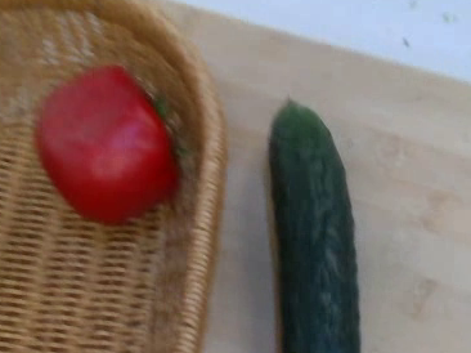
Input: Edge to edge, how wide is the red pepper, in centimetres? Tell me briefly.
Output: Probably around 6.1 cm.
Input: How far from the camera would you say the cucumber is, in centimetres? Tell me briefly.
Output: 34.6 cm from the camera.
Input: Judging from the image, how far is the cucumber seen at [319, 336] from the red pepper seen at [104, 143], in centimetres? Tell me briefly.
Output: Roughly 13.6 cm.
